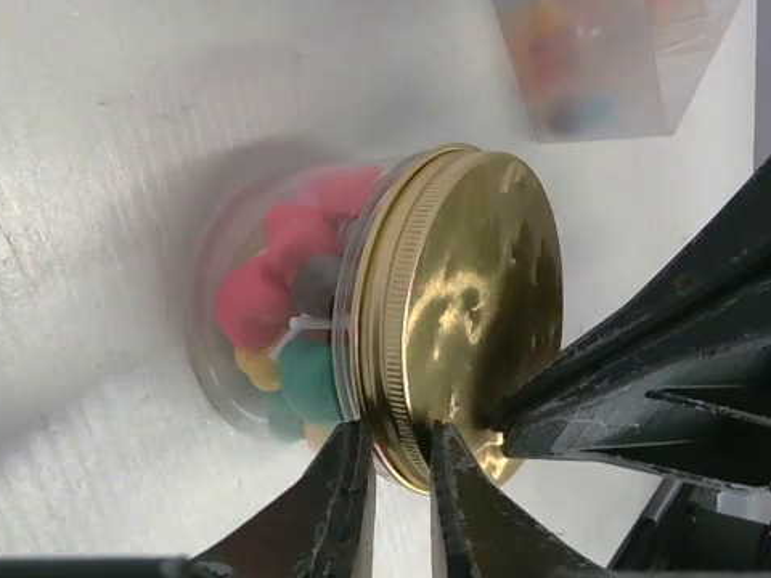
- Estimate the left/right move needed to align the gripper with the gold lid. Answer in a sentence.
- The side offset from the fingertips to the gold lid works out to 0.012 m right.
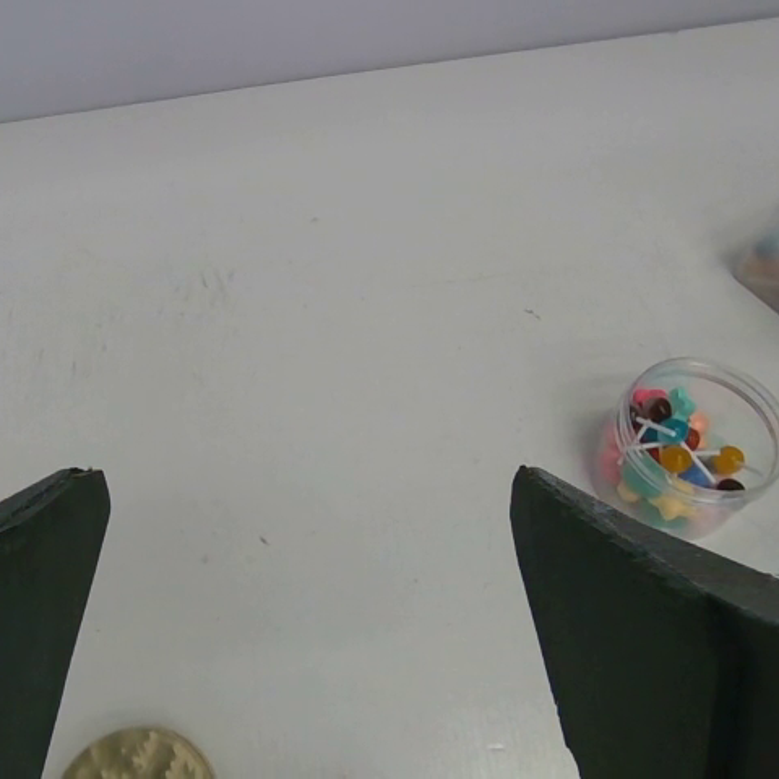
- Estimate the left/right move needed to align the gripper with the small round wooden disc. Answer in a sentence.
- The side offset from the fingertips to the small round wooden disc works out to 0.074 m left.
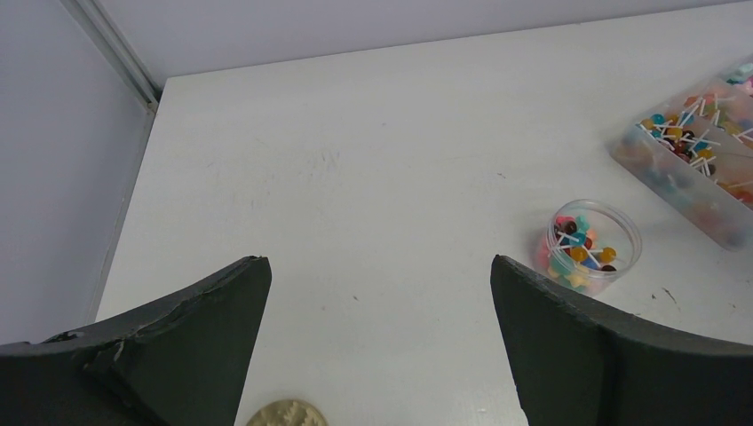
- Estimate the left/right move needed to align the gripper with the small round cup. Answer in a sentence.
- The side offset from the fingertips to the small round cup works out to 0.205 m right.
